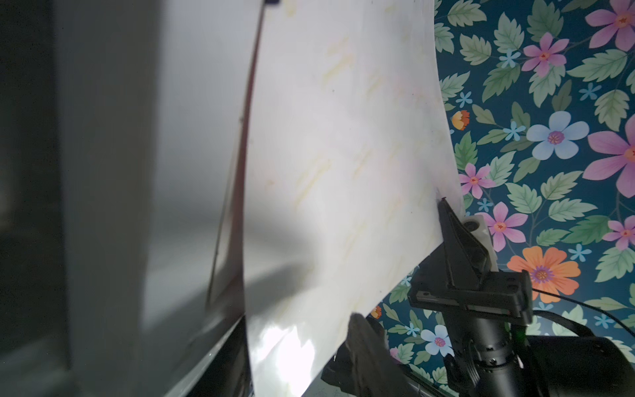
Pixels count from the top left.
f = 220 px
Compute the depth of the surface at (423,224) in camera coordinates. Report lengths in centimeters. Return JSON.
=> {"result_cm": 20.1}
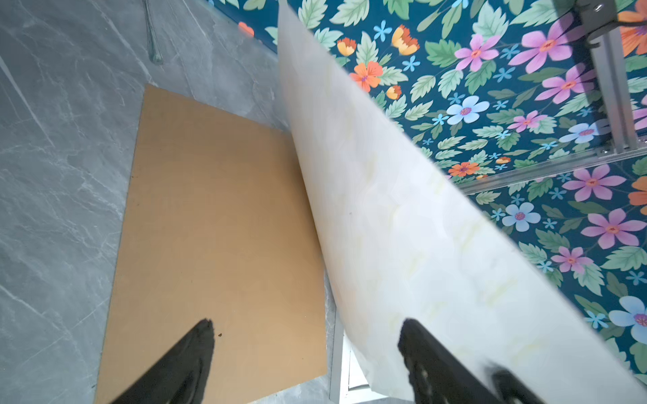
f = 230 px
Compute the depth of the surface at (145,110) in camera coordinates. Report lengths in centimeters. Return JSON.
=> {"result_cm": 30.7}
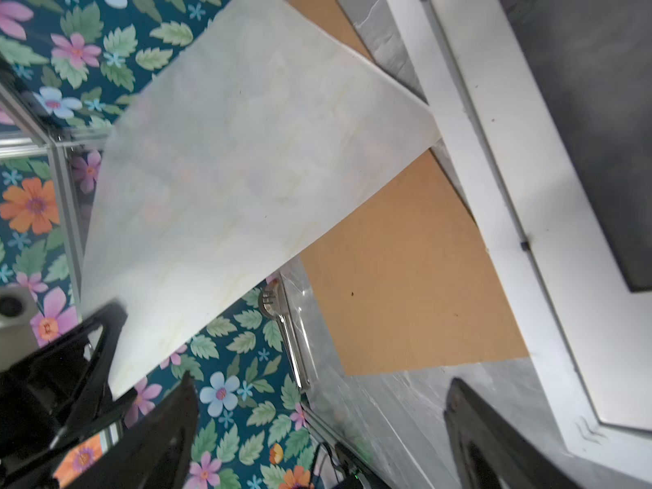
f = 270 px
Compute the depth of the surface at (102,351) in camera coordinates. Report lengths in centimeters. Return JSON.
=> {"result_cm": 20.3}
